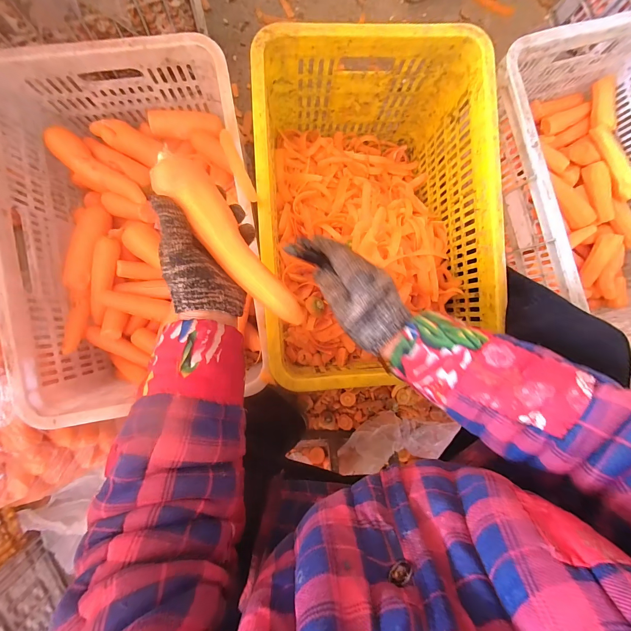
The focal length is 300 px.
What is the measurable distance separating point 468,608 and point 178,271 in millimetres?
299

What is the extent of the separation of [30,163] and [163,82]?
259 millimetres

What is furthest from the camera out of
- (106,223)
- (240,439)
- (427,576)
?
(106,223)

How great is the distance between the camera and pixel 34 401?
429mm

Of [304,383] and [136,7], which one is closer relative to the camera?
[304,383]

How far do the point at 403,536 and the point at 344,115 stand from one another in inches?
27.52

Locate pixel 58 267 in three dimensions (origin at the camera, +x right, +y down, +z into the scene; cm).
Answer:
(-44.8, -8.4, 52.6)

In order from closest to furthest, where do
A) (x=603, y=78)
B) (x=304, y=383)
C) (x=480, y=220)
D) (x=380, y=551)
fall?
(x=380, y=551) < (x=304, y=383) < (x=480, y=220) < (x=603, y=78)

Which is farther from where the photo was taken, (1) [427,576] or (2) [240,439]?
(2) [240,439]

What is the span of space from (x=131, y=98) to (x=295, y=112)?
0.289 metres

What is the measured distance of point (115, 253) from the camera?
521mm

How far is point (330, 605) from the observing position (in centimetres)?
15.6

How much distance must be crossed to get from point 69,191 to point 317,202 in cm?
48.0

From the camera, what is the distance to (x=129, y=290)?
1.813 ft

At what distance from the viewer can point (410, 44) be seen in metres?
0.462

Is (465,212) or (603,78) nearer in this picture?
(465,212)

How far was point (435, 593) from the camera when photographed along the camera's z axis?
6.32 inches

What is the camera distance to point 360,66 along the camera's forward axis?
0.732 m

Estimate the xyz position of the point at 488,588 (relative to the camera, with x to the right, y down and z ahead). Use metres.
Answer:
(0.093, 0.148, 0.163)

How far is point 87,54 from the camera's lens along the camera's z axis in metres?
0.432

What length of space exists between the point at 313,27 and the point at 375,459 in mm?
778

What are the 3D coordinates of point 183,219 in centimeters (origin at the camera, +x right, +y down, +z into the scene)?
(-11.8, -8.7, 27.1)

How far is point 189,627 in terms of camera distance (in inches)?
6.88
